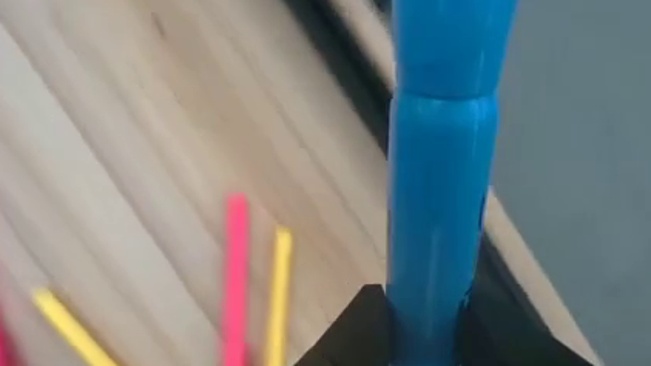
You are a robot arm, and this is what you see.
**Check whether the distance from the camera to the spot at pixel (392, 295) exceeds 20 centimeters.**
No.

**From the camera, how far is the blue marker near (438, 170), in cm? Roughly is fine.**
Depth: 8 centimeters.

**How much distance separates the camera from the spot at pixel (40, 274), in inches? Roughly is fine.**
Roughly 11 inches from the viewpoint.

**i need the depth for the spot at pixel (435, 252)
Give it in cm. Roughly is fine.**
Maybe 8 centimeters.

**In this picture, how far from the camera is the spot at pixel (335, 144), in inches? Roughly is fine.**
I'd say 11 inches.

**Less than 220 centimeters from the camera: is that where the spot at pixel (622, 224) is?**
Yes.

